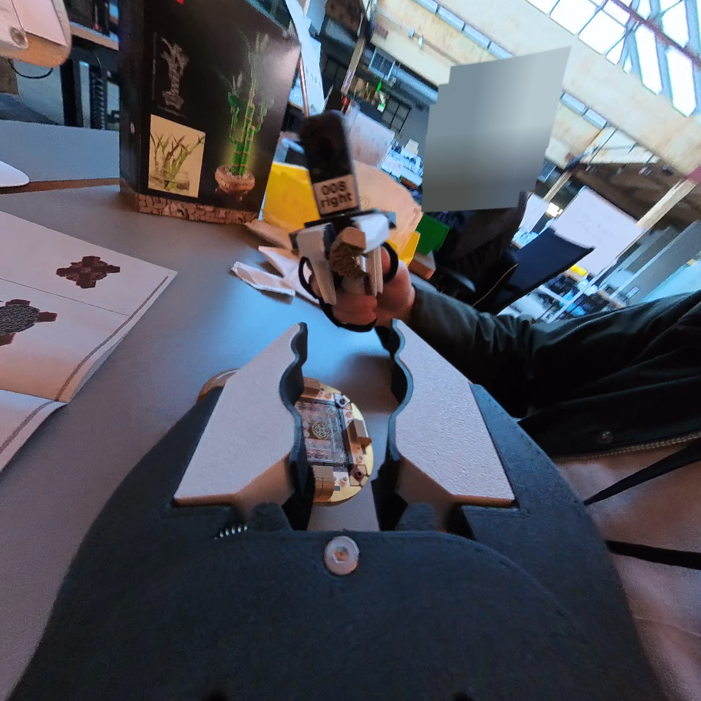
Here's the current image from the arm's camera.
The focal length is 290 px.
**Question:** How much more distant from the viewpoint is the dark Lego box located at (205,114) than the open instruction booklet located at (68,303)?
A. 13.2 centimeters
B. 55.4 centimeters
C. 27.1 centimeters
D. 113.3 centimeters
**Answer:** A

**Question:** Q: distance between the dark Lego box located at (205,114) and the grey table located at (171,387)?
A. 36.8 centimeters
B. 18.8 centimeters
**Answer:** A

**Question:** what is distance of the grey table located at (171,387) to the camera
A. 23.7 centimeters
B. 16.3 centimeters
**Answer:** A

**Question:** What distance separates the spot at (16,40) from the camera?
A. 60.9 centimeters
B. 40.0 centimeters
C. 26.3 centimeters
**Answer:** C

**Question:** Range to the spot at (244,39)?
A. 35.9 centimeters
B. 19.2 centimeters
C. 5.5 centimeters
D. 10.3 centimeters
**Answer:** A

